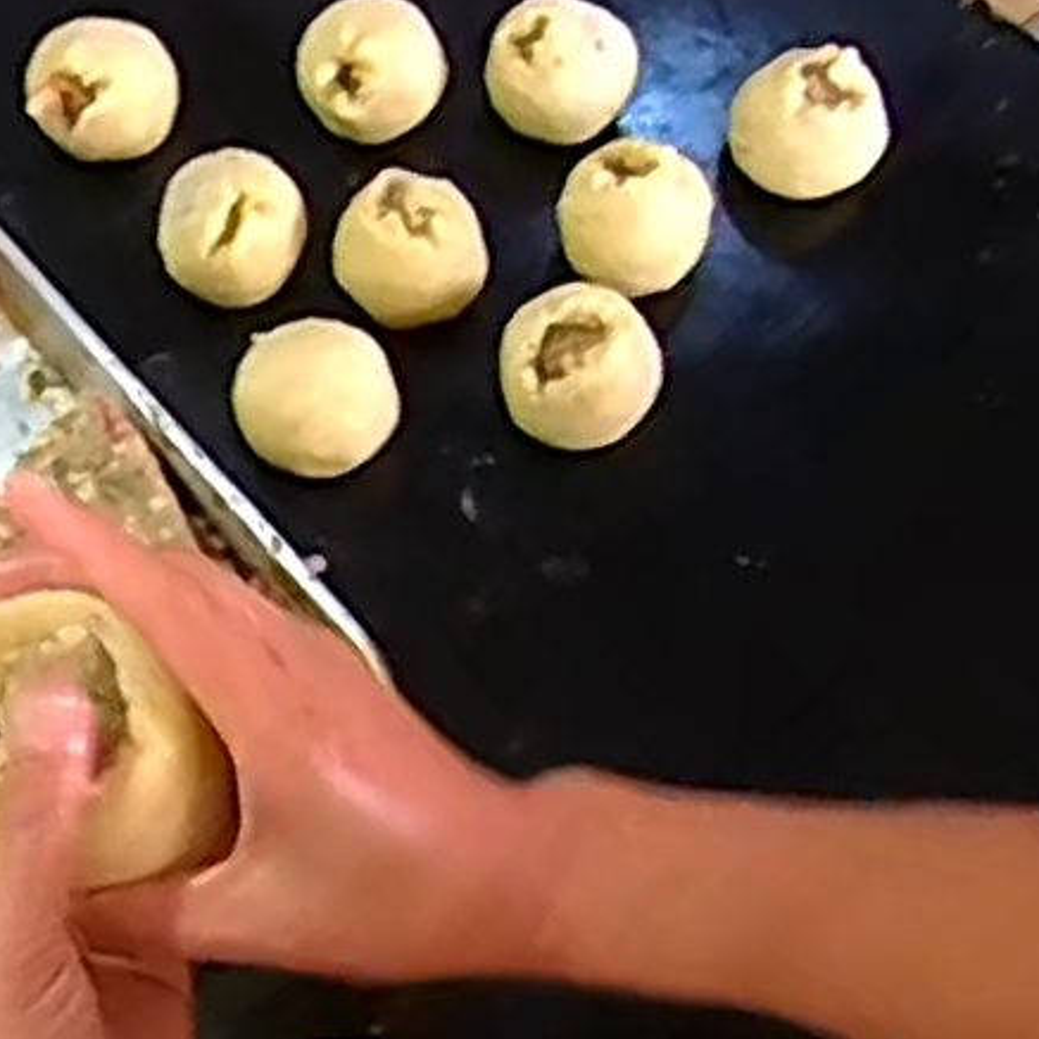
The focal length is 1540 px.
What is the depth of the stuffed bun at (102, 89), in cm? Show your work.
Opposite edges: (23, 89), (181, 89)
Actual size ≈ 8.5 cm
Apparent size = 181 - 23 = 158 px
Distance = focal length × actual size / apparent size = 1540 × 8.5 / 158 = 82.8 cm
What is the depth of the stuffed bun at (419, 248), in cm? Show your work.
Opposite edges: (406, 169), (406, 330)
Actual size ≈ 8.2 cm
Apparent size = 330 - 169 = 161 px
Distance = focal length × actual size / apparent size = 1540 × 8.2 / 161 = 78.4 cm
